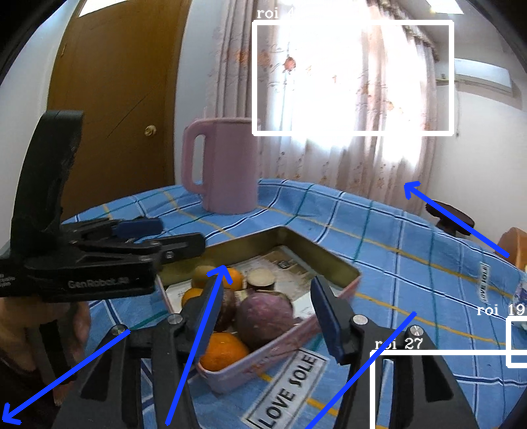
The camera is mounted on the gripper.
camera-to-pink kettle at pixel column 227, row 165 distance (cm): 41.1
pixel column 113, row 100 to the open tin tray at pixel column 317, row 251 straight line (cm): 113.9
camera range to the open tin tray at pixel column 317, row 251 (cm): 27.1
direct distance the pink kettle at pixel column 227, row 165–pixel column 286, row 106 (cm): 80.2
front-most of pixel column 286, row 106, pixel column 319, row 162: pixel column 286, row 106
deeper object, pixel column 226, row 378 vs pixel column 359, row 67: pixel column 359, row 67
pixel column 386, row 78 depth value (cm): 106.0
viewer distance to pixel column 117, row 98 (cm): 65.6
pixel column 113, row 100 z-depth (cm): 64.5
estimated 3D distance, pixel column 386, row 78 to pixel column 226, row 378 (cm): 188.1
